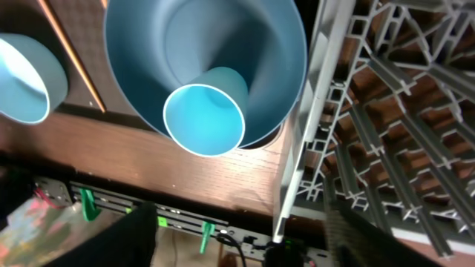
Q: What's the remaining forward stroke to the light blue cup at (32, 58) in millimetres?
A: 218
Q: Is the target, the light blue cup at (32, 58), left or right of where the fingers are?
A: left
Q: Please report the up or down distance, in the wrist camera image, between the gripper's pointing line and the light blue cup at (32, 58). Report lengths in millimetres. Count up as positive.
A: 34
